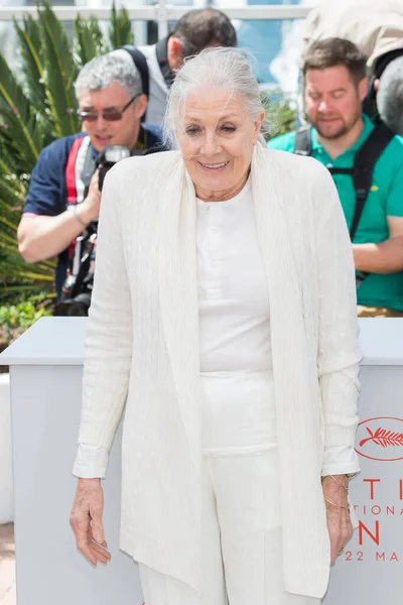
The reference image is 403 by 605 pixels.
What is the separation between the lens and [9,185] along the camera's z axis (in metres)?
7.14

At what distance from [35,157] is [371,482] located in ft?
16.4

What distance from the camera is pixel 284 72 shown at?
23.9 feet

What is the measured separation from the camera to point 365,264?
3.82 meters

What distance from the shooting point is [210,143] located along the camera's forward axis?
2080 mm

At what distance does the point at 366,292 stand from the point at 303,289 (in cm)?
193

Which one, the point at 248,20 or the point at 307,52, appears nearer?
the point at 307,52

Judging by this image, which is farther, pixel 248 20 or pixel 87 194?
pixel 248 20

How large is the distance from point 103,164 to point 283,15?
13.8 feet

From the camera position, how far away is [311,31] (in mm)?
5402

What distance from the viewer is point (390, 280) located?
397 cm

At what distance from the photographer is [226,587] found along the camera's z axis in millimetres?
2227

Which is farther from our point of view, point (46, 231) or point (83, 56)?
point (83, 56)

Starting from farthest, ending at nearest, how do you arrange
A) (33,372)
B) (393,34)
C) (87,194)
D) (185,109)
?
1. (393,34)
2. (87,194)
3. (33,372)
4. (185,109)

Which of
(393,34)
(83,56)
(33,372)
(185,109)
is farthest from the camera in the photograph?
(83,56)

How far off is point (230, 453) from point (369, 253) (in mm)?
1885

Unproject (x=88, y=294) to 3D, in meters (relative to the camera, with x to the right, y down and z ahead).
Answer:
(-0.45, -0.03, 3.74)

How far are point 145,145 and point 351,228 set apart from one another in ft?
3.15

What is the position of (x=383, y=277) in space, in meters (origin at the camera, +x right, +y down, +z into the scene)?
(0.76, -0.10, 3.96)

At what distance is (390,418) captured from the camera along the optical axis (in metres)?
2.66

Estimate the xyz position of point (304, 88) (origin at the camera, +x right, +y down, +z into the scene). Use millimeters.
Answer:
(462, -957, 4254)

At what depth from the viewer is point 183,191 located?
218 cm

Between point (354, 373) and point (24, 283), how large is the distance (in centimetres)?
571
